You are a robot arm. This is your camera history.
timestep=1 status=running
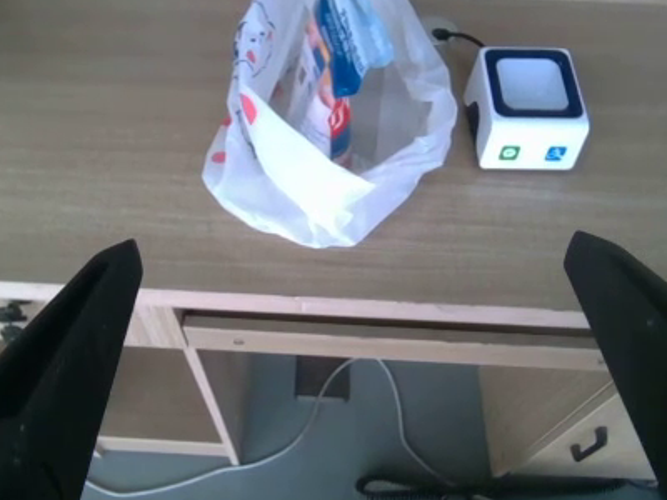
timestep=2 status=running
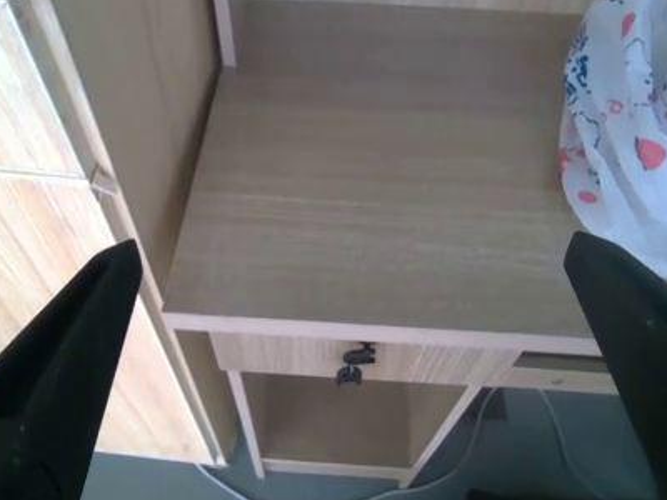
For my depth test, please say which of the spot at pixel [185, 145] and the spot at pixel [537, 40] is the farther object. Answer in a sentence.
My answer is the spot at pixel [537, 40].

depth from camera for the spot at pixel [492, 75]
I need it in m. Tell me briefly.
0.636 m or so.

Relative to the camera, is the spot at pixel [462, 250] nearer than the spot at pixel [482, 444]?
yes

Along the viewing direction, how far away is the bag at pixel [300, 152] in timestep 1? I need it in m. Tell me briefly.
Somewhere near 0.420 m.

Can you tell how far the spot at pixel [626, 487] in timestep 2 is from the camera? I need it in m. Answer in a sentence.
Its depth is about 1.048 m.

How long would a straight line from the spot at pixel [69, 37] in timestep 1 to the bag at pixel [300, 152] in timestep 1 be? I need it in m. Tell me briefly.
0.396 m or so.

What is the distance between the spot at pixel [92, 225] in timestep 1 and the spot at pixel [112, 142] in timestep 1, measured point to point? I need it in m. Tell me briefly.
Looks like 0.105 m.

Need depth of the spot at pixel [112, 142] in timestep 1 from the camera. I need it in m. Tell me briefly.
Estimated at 0.539 m.

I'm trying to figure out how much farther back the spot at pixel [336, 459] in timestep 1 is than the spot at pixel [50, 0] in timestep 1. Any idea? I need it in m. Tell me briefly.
Around 0.352 m, I think.

